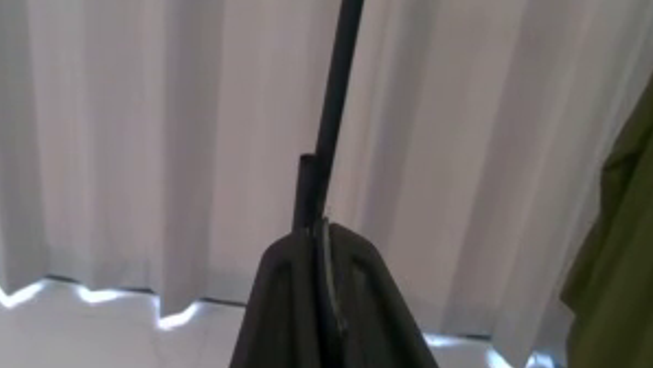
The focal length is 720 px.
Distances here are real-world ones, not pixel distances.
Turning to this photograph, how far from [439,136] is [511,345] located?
1.780ft

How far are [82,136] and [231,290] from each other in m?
0.511

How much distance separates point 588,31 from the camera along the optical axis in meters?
1.424

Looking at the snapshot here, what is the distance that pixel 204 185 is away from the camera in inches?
63.11

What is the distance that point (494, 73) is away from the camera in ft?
4.839

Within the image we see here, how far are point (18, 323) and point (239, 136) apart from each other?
674 millimetres

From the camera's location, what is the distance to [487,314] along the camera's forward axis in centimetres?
175.5

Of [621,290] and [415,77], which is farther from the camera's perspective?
[415,77]

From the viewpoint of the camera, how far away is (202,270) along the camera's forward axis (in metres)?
1.703

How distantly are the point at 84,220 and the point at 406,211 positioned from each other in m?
0.748

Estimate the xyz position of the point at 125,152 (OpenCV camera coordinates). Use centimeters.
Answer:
(-43.9, -6.9, 154.9)

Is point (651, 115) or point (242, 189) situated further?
point (242, 189)

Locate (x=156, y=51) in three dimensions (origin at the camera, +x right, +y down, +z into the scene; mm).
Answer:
(-332, -258, 1409)

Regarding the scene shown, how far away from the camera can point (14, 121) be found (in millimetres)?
1506

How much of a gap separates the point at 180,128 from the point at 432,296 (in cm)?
72.7

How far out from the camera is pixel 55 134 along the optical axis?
5.076 feet

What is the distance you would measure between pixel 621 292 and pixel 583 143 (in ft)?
2.214

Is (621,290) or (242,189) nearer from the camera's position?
(621,290)

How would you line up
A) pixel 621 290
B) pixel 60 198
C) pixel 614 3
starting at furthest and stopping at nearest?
1. pixel 60 198
2. pixel 614 3
3. pixel 621 290

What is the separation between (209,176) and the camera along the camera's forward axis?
159.7 centimetres

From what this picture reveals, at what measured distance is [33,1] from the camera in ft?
4.611

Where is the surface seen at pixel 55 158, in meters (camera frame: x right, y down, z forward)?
(-0.609, -0.058, 1.575)

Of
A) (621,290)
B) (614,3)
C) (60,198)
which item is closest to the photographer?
(621,290)
